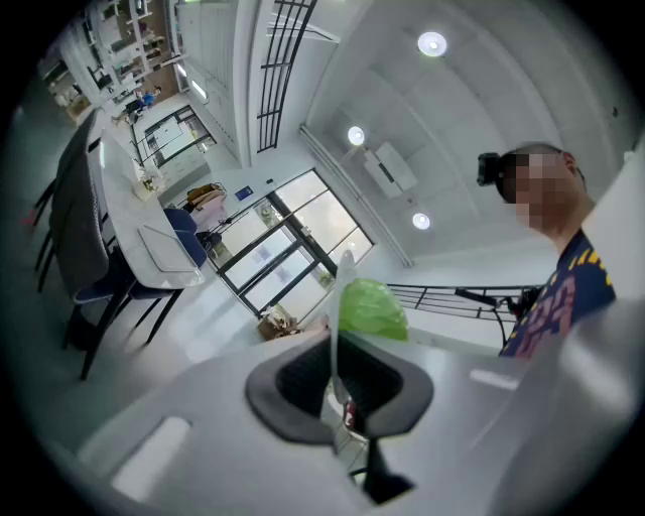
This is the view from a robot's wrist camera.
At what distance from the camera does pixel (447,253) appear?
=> Approximately 479 cm
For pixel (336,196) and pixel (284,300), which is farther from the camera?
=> Pixel (336,196)
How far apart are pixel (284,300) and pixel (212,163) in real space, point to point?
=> Approximately 486 cm
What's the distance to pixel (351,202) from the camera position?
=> Approximately 533 cm
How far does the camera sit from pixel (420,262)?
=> Approximately 534 cm
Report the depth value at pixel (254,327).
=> Approximately 380 cm
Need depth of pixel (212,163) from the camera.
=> Approximately 357 cm
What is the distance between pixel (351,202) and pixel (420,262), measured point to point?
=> Approximately 350 cm
